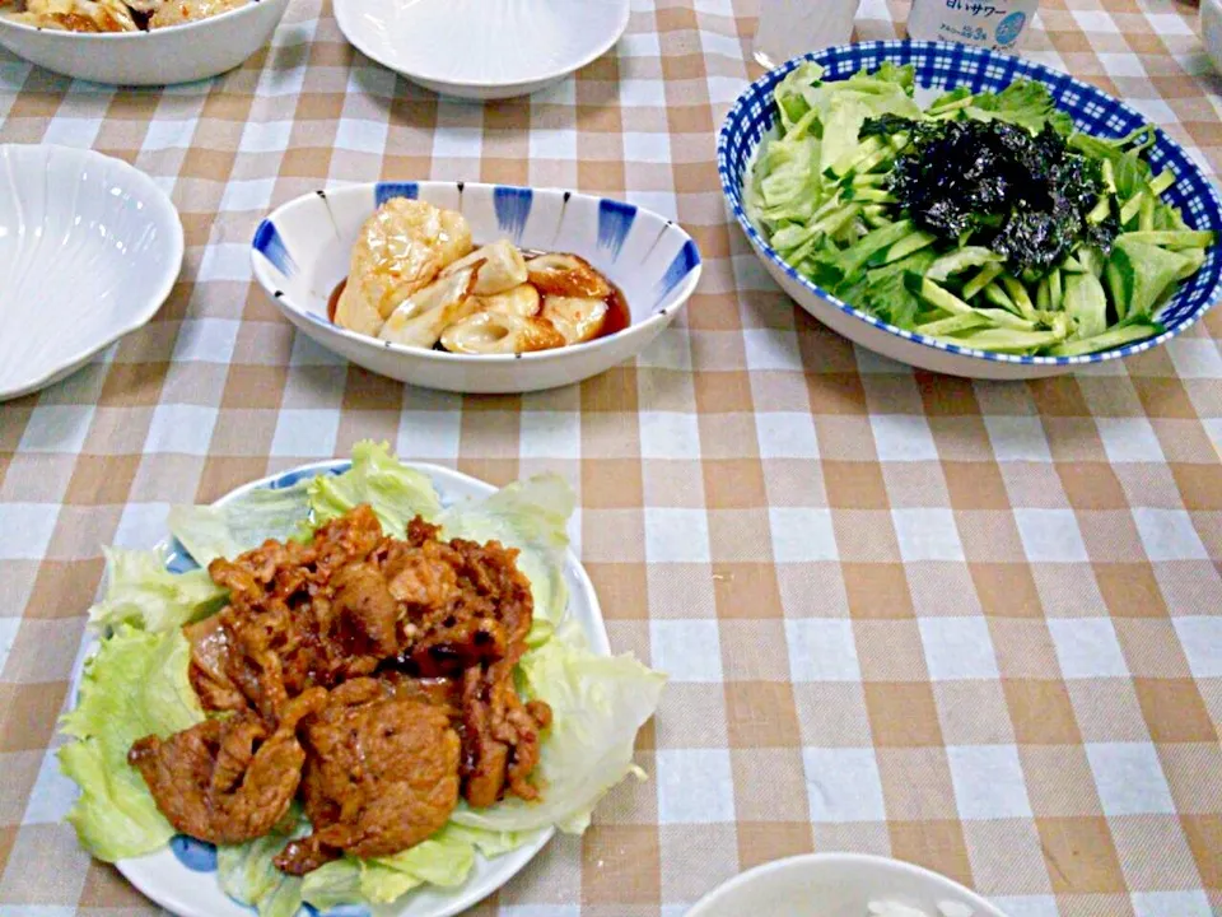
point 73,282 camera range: 67.1 cm
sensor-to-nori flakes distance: 64.9 cm
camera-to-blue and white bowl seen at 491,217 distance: 69.1 cm
